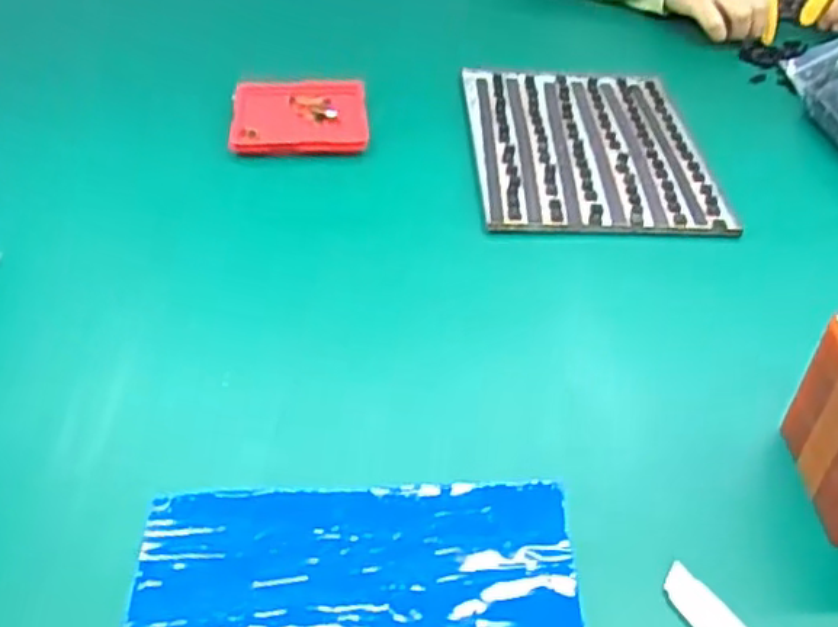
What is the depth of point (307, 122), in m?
0.687
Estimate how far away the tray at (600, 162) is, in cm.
70.2
